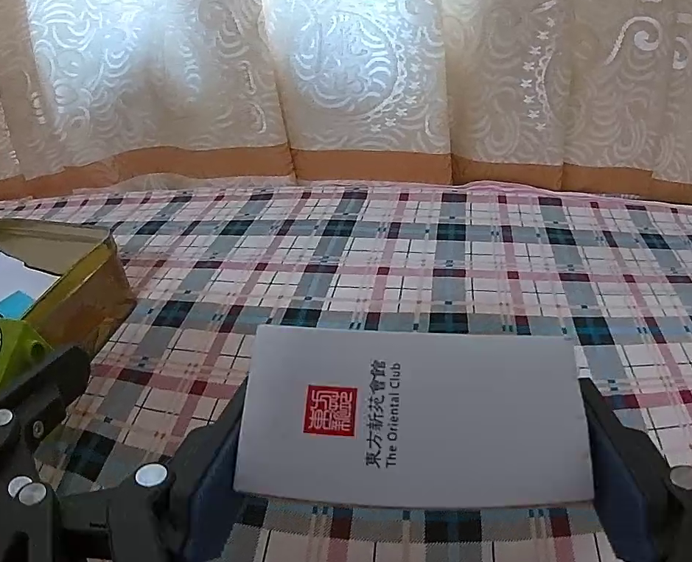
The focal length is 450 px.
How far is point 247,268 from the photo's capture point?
0.309m

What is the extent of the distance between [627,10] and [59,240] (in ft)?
1.559

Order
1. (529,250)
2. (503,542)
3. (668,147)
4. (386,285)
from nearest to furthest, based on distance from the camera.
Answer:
(503,542)
(386,285)
(529,250)
(668,147)

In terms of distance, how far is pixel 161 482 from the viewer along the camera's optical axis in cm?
7.4

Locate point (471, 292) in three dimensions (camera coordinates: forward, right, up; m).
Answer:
(0.269, 0.076, -0.008)

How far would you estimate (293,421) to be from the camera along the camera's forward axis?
0.095 m

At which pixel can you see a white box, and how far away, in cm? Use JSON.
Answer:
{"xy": [417, 418], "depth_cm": 9.2}

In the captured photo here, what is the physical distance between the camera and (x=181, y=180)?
443mm

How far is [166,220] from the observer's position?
1.258 feet

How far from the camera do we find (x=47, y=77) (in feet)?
1.218

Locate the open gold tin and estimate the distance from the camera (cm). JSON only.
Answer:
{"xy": [75, 283], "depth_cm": 22.4}

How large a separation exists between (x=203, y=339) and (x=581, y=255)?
10.26 inches

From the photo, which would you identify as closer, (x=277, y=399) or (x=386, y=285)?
(x=277, y=399)

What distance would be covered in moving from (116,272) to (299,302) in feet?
0.391

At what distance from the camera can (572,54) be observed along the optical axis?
30.4cm

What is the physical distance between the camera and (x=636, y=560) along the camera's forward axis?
57 millimetres

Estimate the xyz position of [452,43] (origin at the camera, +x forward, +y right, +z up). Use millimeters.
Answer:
(327, 82, 195)

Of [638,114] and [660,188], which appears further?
[660,188]

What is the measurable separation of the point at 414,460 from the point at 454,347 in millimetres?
28
